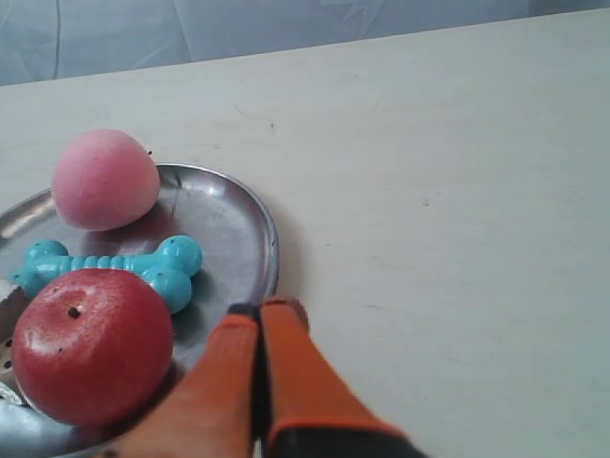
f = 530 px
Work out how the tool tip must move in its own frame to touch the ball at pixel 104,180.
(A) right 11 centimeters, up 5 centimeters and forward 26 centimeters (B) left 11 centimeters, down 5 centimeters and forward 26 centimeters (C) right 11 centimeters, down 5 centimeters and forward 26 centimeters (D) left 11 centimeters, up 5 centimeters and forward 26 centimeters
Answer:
B
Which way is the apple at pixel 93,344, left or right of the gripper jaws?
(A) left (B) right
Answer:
A
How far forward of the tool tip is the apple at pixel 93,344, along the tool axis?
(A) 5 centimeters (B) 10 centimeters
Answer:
B
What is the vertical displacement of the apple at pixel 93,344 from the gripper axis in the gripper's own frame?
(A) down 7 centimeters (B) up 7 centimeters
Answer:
A
